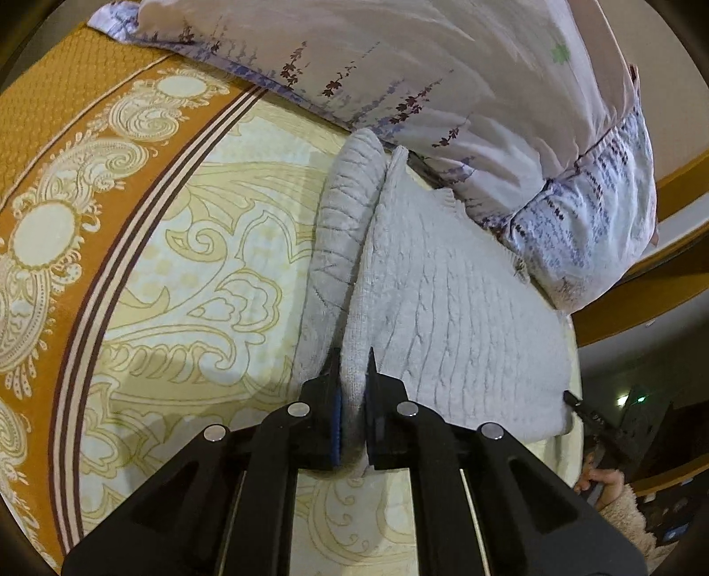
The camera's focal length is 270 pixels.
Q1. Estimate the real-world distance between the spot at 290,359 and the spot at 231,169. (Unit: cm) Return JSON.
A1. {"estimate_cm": 11.0}

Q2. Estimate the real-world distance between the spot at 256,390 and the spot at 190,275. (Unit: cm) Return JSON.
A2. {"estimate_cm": 5.7}

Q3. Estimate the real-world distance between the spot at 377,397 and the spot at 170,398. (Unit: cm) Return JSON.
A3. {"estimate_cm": 7.9}

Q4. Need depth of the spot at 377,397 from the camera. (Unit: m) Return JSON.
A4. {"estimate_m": 0.086}

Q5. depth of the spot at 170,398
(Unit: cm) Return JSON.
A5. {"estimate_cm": 8.3}

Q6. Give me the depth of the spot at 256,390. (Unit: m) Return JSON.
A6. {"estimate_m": 0.105}

